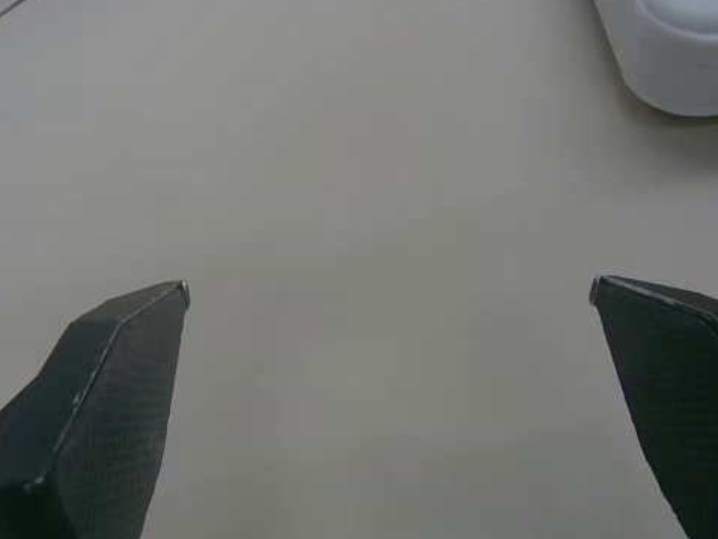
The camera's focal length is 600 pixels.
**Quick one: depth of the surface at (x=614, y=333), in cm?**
~10 cm.

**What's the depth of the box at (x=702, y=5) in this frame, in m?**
~0.13 m.

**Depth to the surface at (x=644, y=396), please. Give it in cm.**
~9 cm.

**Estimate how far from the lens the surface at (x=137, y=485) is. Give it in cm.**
~7 cm.

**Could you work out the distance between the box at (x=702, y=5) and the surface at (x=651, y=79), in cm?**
~2 cm.

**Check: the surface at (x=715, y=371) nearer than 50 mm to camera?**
No.

